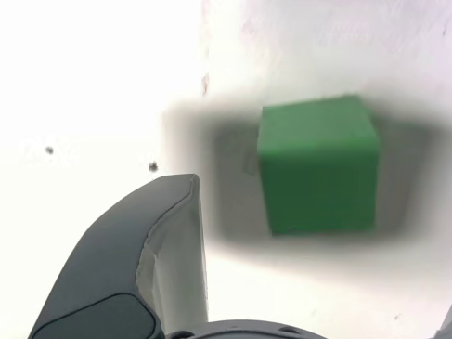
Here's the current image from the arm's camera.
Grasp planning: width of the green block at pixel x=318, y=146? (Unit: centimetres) Approx. 4cm
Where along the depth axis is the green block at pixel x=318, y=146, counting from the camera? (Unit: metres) Approx. 0.12m
